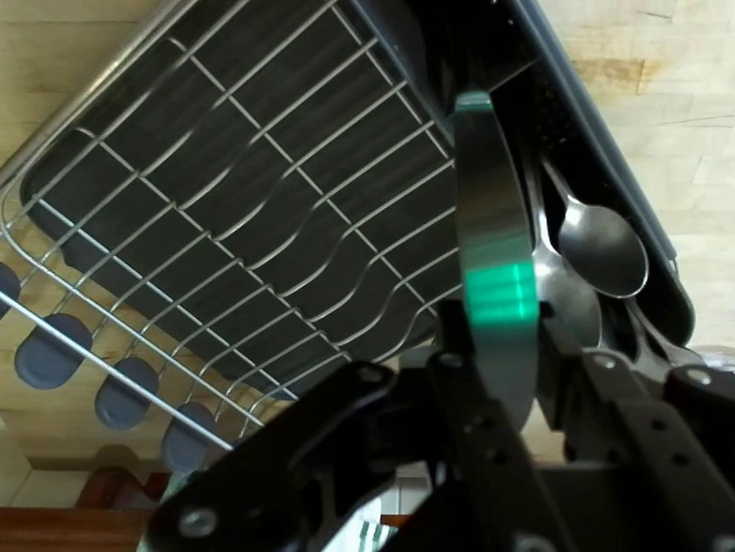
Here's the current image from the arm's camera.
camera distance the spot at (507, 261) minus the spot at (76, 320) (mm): -278
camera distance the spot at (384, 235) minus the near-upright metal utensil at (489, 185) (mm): 254
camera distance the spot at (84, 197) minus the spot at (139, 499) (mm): -198
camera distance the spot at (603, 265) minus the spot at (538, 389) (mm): 111
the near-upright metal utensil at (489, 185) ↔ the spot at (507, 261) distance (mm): 24
